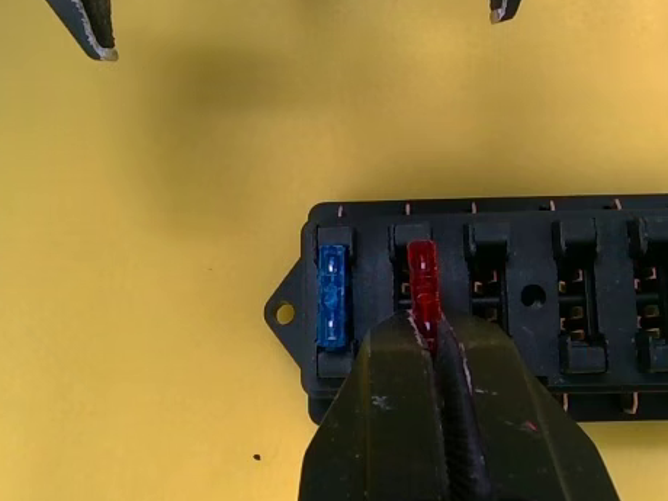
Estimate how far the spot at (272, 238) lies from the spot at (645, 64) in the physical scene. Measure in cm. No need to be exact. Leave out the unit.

10

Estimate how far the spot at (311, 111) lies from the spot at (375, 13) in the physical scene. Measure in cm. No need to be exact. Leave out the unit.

3

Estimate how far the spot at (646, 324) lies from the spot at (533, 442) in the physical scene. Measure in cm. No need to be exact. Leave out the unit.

6

